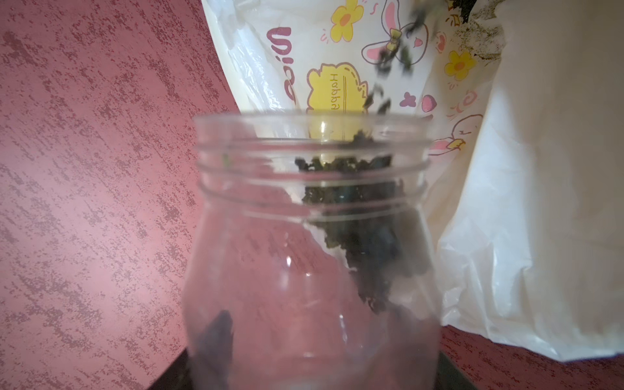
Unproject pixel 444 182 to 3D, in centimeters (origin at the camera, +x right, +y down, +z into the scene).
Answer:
(10.7, -0.8, 17.5)

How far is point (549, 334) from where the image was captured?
81 millimetres

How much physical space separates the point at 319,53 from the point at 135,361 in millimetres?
526

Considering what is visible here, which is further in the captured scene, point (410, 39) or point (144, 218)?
point (144, 218)

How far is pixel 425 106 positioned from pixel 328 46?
4.83 inches

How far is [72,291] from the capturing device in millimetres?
332

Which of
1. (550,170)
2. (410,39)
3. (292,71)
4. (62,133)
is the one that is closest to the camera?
(550,170)

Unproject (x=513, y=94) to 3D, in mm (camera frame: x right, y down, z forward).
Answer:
(111, -51, 120)

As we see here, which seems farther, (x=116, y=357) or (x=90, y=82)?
(x=116, y=357)

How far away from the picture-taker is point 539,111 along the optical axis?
117mm

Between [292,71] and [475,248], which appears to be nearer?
[475,248]

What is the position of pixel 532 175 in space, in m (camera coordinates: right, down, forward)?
(0.107, -0.008, 0.105)

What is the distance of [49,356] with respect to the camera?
324 mm

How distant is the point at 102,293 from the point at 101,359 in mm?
101

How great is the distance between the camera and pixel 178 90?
386 mm

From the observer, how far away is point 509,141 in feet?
0.371

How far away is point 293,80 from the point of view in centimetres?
20.6

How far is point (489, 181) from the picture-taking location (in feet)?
0.357

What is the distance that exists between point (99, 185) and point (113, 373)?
0.953 ft

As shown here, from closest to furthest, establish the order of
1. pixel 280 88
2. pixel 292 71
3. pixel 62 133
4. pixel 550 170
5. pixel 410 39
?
pixel 550 170
pixel 280 88
pixel 292 71
pixel 410 39
pixel 62 133

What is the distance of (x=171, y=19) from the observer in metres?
0.377

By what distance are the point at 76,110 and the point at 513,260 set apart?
51.7 cm

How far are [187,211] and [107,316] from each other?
191mm
